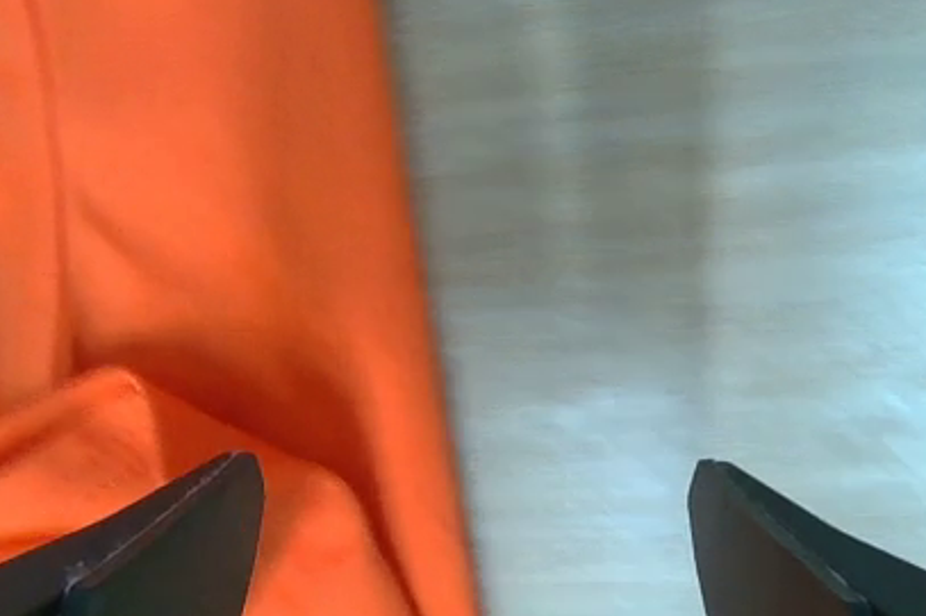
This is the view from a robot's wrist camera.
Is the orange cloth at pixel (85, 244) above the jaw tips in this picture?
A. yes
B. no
A
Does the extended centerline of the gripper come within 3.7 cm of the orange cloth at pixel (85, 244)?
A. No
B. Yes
A
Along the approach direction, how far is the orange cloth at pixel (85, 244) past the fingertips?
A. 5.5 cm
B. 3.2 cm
A
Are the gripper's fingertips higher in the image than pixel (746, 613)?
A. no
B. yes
B
